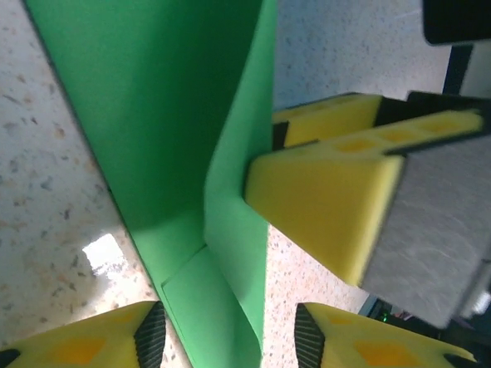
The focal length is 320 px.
Measure how far the paper near (166, 108) sits above or below the gripper's centerline in the wrist view. Measure in cm. A rough figure will do. Return JSON. Positive means up.
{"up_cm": 5}
Measure the sideways offset of the paper near (166, 108) from the jaws. Measure in cm. A rough figure will do. Return JSON. Use signs: + is right.
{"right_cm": -2}
Moving forward 2 centimeters along where it's aimed, does the hand stay short of the paper near (166, 108)? Return JSON.
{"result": true}
